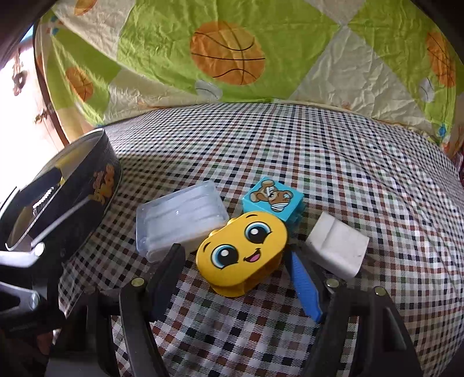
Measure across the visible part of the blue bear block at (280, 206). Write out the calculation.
Real span ≈ 4.7 cm
Endpoints: (248, 191), (302, 217)
Apparent span = sqrt((302 - 248)^2 + (217 - 191)^2) = 60 px
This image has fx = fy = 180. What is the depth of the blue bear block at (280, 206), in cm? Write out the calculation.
Distance = focal length * real span / apparent span = 180 * 4.7 / 60 = 14.1 cm
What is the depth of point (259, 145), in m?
0.24
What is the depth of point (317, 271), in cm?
8.1
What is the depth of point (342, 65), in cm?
23.0
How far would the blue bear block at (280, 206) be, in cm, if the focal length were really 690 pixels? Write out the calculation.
Distance = focal length * real span / apparent span = 690 * 4.7 / 60 = 54.0 cm
